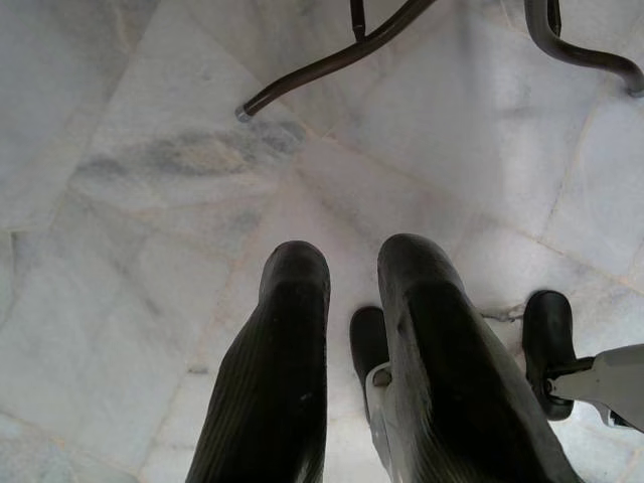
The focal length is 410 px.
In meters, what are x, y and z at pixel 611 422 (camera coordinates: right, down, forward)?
(0.334, 0.212, 0.472)

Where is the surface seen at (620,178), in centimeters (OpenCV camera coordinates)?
(47.8, -10.0, 65.4)

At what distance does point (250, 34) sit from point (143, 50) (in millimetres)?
189

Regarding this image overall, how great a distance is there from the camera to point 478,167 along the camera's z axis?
664mm

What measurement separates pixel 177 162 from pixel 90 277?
244mm

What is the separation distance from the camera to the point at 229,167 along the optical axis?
2.218ft

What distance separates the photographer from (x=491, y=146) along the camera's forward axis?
670mm

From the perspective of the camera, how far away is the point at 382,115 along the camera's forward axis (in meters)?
0.675

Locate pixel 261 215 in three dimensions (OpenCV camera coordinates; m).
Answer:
(-0.104, -0.040, 0.670)

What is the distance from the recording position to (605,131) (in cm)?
66.4

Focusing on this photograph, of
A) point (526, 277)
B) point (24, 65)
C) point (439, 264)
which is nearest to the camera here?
point (439, 264)

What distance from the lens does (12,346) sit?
2.262 feet

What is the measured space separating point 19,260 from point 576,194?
0.935 metres

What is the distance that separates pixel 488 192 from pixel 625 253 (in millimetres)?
235

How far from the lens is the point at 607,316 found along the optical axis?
2.101 feet

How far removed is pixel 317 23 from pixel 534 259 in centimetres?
52.0

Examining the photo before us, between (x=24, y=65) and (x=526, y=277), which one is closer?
(x=526, y=277)

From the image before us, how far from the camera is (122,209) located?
68.6cm

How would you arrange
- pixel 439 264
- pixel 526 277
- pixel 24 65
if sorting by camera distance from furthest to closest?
pixel 24 65
pixel 526 277
pixel 439 264

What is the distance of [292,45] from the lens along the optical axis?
2.202 feet

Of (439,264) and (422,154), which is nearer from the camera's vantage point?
(439,264)

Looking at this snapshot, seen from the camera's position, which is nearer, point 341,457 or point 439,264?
point 439,264

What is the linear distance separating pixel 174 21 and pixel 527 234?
27.08 inches
